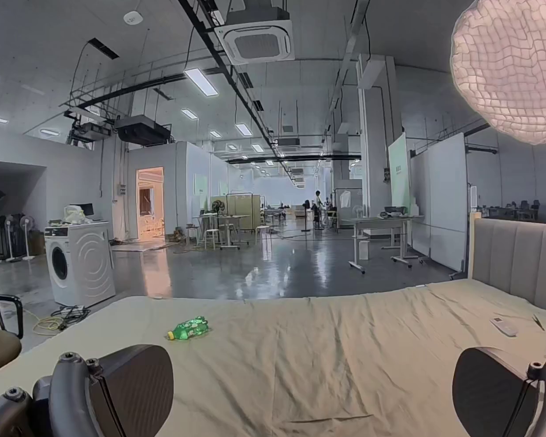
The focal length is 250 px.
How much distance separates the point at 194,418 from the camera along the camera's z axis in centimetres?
42.5

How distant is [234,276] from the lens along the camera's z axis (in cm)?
356.2

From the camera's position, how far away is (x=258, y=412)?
0.449 m

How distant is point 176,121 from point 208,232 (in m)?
3.966

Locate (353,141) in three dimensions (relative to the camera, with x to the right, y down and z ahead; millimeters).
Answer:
(2545, -2523, 7625)

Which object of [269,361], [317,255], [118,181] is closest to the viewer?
[269,361]

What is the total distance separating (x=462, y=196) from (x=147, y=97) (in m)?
8.199

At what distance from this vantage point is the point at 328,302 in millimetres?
1092

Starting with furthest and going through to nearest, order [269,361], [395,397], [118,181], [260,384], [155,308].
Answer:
[118,181]
[155,308]
[269,361]
[260,384]
[395,397]

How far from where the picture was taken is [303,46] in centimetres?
552.1

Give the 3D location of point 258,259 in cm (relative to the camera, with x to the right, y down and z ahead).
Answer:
(-28.2, 75.2, 455.0)

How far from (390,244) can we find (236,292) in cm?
354.1

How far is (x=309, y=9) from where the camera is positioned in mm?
4115

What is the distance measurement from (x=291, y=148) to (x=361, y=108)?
273.1cm

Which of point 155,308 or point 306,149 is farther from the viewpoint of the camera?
point 306,149

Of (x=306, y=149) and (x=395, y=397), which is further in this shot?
(x=306, y=149)

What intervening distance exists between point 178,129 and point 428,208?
743.0 centimetres

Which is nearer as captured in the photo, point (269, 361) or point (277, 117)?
point (269, 361)

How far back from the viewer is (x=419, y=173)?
368.0 centimetres

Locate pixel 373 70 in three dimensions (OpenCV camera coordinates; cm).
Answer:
(178.6, -282.6, 395.2)

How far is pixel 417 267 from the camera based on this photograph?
308.9 cm

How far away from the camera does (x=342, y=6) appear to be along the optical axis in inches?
153.09

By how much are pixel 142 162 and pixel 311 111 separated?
5.830 meters
